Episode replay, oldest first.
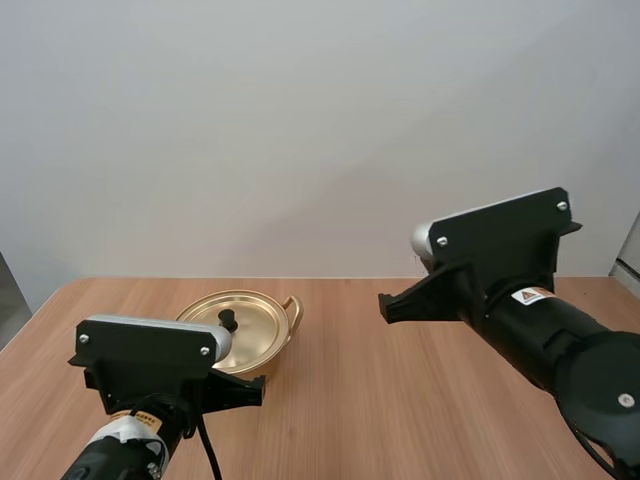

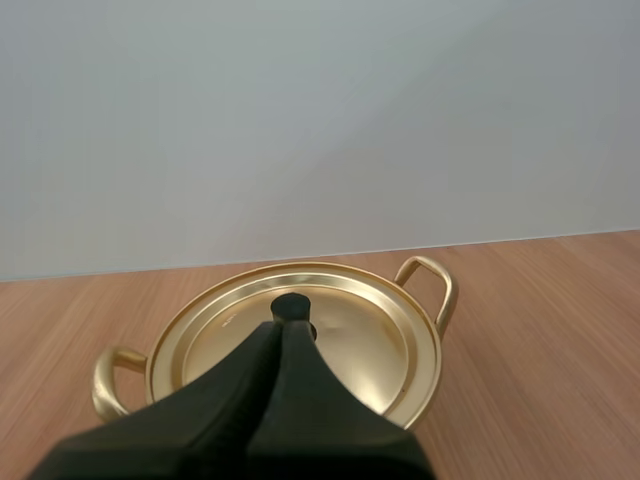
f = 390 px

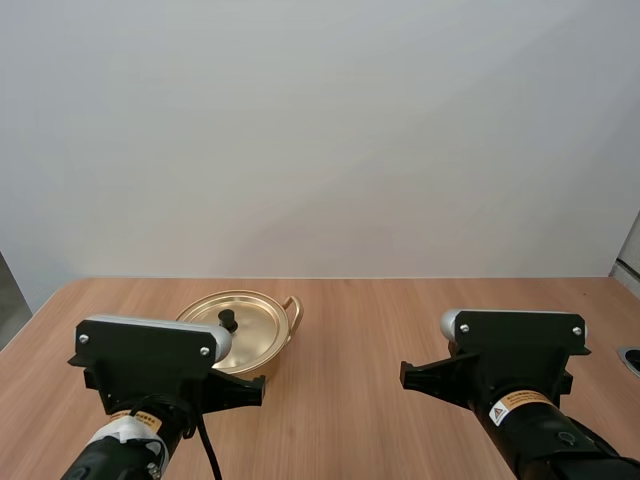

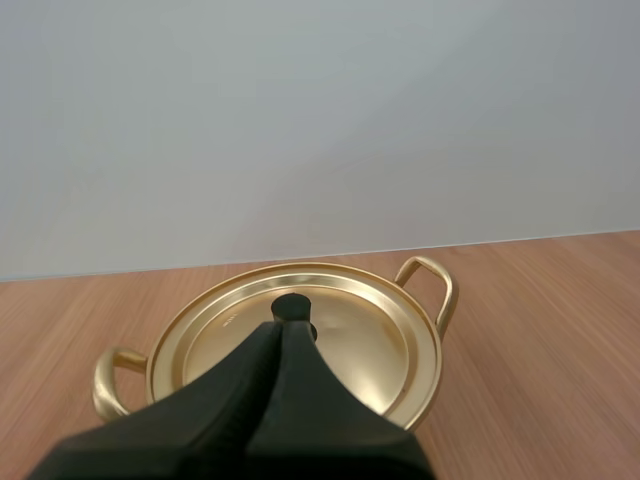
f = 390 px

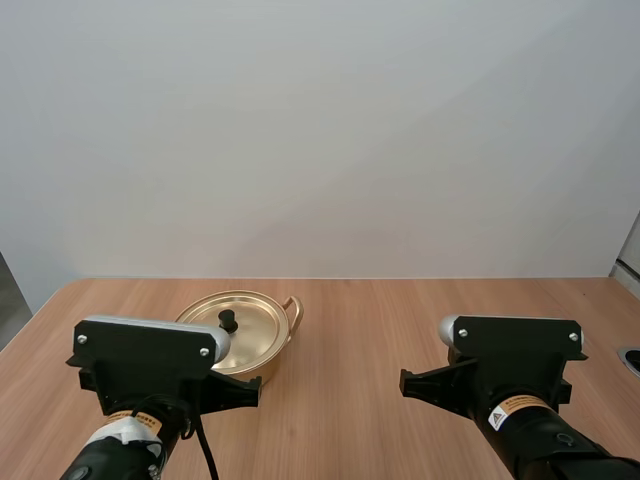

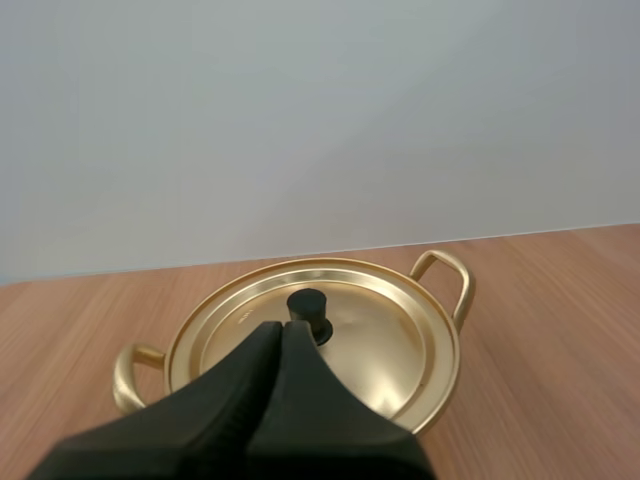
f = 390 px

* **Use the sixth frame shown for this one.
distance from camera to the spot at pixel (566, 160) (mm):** 418
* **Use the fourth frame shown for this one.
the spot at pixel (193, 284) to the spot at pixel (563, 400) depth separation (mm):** 140
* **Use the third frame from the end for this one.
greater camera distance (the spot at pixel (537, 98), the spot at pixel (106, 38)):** spot at pixel (537, 98)
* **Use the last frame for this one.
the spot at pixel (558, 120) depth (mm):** 395
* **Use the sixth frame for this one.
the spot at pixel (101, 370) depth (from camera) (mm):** 307
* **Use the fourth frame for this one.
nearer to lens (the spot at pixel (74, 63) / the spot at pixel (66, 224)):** spot at pixel (74, 63)
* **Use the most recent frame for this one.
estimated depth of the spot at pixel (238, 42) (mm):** 331
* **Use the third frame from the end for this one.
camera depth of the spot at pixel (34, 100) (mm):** 336
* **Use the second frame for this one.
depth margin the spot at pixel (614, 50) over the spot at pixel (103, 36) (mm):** 55
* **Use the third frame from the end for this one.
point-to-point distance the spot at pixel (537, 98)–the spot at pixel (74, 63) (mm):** 429
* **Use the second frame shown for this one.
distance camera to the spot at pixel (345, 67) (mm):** 351
